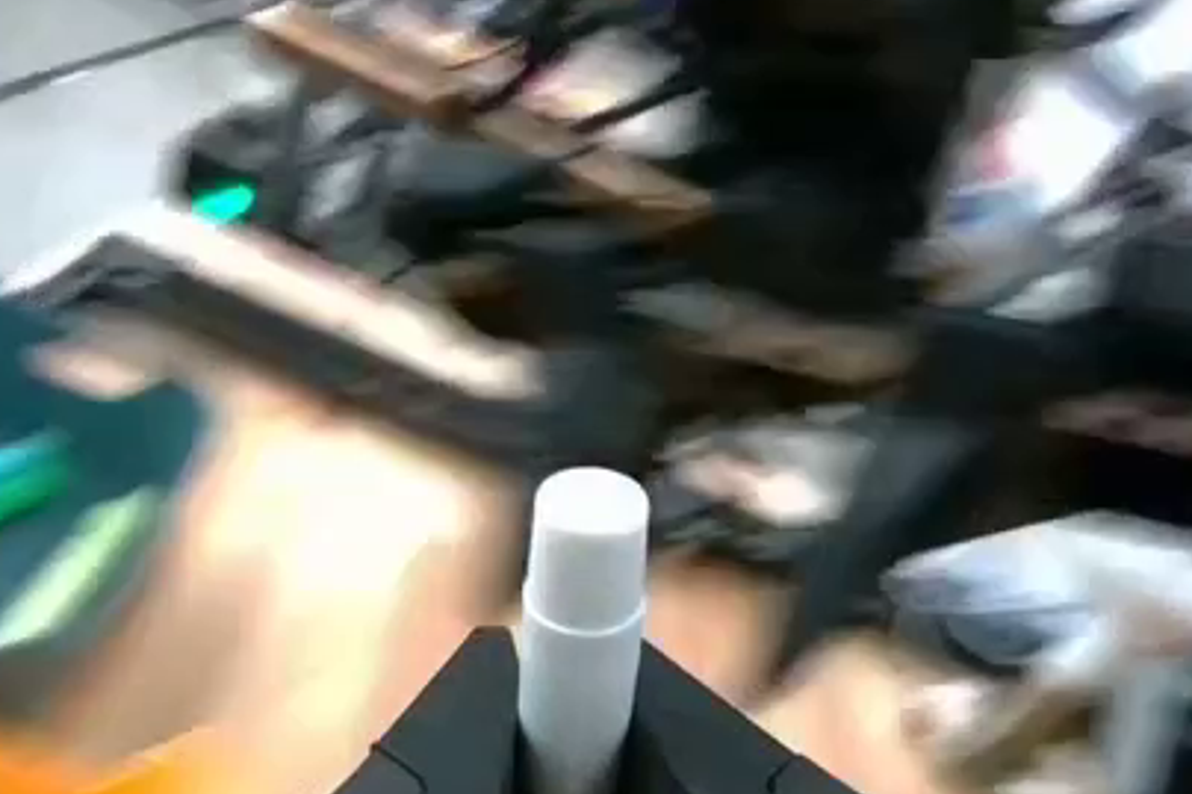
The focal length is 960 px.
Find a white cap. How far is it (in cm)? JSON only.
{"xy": [582, 594], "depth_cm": 7.4}
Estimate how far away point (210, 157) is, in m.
1.986
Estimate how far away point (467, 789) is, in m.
0.068
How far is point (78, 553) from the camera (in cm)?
41.2
